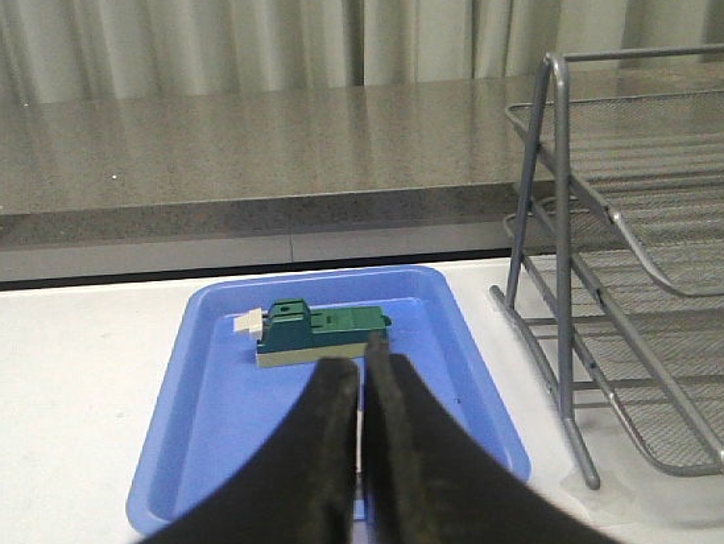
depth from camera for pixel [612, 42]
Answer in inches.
approx. 48.4 in

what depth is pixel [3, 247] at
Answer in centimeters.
approx. 72.7 cm

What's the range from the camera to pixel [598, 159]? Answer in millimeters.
approx. 579 mm

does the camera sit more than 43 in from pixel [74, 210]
no

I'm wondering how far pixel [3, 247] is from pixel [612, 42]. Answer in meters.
approx. 1.092 m

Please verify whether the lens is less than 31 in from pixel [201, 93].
no

